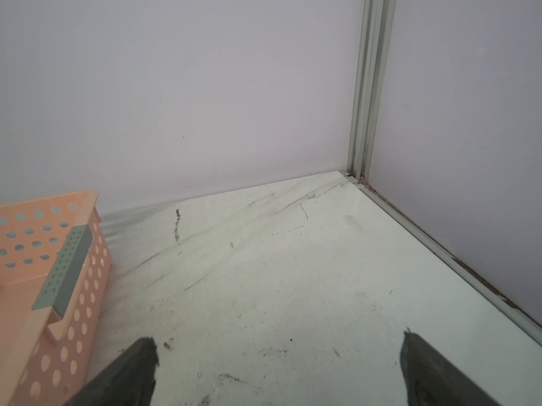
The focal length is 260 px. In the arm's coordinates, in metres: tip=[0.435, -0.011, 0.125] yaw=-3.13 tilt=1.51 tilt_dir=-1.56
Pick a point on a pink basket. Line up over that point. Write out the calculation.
Pink basket: at (4, 367)
Going straight down, the gripper lands: below the image
Gap right in the image ≈ -0.126 m
Gap up in the image ≈ 0.011 m
Image right, in the arm's axes = (cos(yaw), sin(yaw)) = (cos(-3.13), sin(-3.13)) = (-1.000, -0.012)
Image up, in the arm's axes = (-sin(yaw), cos(yaw)) = (0.012, -1.000)
Move = gap right × image right + gap up × image up = -0.126 × (-1.000, -0.012) + 0.011 × (0.012, -1.000) = (0.126, -0.009) m
Target = tip + move = (0.435, -0.011) + (0.126, -0.009) = (0.561, -0.020) m
Length of the move = √(0.126² + (-0.009)²) = 0.126 m
Lined up before the move (within 0.02 m)? 0.126 ≥ 0.02, so no
